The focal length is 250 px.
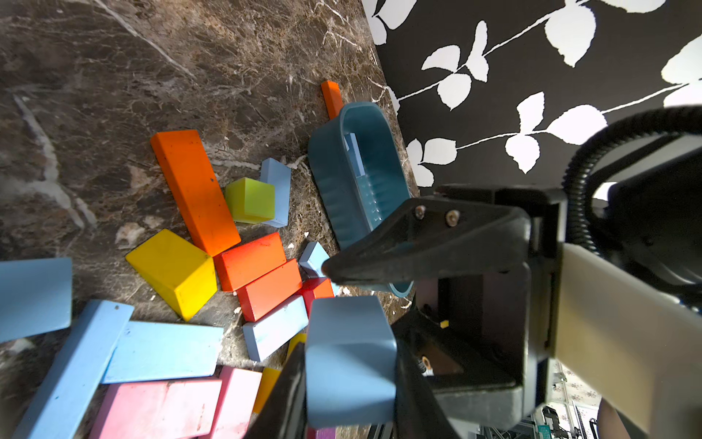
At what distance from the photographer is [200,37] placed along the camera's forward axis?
220 millimetres

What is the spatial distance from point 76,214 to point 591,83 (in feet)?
2.635

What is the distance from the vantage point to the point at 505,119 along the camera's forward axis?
0.596 meters

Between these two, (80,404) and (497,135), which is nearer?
(80,404)

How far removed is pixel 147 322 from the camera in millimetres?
144

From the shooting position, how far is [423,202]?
0.111 metres

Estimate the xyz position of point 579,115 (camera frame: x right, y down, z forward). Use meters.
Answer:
(0.512, -0.198, 0.535)

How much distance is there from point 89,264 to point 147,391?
0.248ft

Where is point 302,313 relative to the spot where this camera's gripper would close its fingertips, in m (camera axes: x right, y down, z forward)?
(-0.041, 0.041, 0.145)

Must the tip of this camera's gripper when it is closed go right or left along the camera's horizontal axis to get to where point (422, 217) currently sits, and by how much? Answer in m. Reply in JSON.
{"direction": "right", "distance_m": 0.035}

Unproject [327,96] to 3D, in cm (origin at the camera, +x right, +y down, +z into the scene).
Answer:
(-2.6, -16.2, 36.6)

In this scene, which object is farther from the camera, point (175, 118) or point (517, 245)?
point (175, 118)

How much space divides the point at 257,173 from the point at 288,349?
0.538 ft

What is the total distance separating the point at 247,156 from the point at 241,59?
99 millimetres

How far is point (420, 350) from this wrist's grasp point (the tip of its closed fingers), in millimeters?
50

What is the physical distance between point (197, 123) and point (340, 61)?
0.316m

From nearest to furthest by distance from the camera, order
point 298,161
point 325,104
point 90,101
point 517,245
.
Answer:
point 517,245 → point 90,101 → point 298,161 → point 325,104

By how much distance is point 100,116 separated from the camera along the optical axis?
0.506 feet

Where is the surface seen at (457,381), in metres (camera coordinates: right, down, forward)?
(0.044, 0.062, 0.097)

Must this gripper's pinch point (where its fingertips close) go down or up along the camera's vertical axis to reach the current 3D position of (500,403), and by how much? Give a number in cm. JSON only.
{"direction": "down", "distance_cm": 1.7}

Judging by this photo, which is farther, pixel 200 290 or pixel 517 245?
pixel 200 290

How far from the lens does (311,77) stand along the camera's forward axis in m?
0.353

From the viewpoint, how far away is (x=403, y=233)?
11.5 centimetres

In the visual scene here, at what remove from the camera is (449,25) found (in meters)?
0.582

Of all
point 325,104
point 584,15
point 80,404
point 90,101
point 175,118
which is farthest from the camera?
point 584,15

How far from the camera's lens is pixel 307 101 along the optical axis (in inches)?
13.18

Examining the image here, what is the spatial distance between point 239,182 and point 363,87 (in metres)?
0.382
